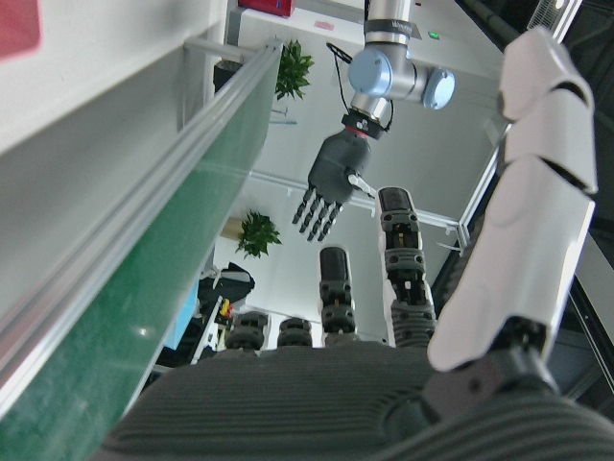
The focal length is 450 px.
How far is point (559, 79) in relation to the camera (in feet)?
0.378

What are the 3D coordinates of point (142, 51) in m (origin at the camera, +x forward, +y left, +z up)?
(0.845, 0.315, 0.347)

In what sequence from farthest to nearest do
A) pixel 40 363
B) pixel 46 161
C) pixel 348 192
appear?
pixel 348 192, pixel 46 161, pixel 40 363

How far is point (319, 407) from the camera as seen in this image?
0.093m

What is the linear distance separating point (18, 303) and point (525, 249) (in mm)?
389

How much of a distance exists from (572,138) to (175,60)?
3.497 ft

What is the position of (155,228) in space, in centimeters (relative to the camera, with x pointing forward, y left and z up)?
(54.4, 18.6, 0.7)

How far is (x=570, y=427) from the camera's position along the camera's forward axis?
0.072m

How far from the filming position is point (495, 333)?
91 millimetres

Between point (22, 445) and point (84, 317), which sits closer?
point (22, 445)

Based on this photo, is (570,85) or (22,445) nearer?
(570,85)

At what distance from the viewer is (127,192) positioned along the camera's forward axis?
20.26 inches

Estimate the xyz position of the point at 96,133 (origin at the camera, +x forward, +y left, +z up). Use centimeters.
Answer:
(75.6, 36.1, 17.1)

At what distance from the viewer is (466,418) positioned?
0.076 meters

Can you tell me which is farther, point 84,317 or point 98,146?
point 98,146

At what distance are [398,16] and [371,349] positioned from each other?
0.816m

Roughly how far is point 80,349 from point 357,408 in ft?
1.305

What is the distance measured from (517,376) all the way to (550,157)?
5.3 cm

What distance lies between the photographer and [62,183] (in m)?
0.698

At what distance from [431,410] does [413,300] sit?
0.109 m

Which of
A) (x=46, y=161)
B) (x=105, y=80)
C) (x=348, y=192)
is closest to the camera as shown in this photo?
(x=46, y=161)

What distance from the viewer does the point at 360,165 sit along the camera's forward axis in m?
1.006

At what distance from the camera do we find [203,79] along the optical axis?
129.6cm
